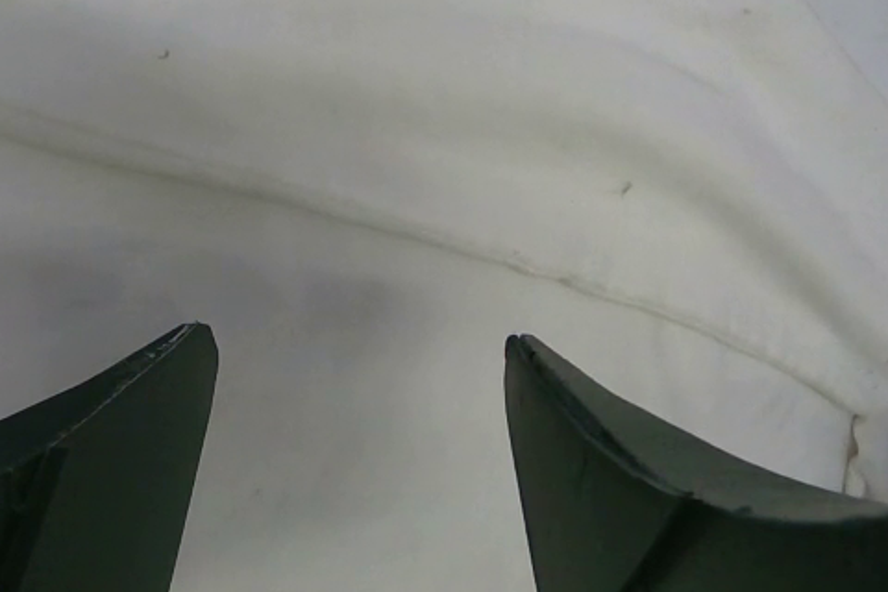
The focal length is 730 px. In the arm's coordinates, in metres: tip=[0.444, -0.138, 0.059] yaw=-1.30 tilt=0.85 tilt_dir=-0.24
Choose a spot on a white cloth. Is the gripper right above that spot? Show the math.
White cloth: at (370, 93)
Going straight down, the gripper lands at: (285, 306)
Error right in the image: about 0.023 m
Error up in the image: about 0.054 m
Image right, in the arm's axes = (cos(yaw), sin(yaw)) = (cos(-1.30), sin(-1.30)) = (0.267, -0.964)
Image up, in the arm's axes = (-sin(yaw), cos(yaw)) = (0.964, 0.267)
Move = error right * image right + error up * image up = 0.023 * (0.267, -0.964) + 0.054 * (0.964, 0.267) = (0.058, -0.008) m
Target = tip + move = (0.444, -0.138) + (0.058, -0.008) = (0.502, -0.146) m
Distance to move = sqrt(0.058^2 + (-0.008)^2) = 0.059 m
Lined up (within 0.02 m)? 0.059 >= 0.02, so no
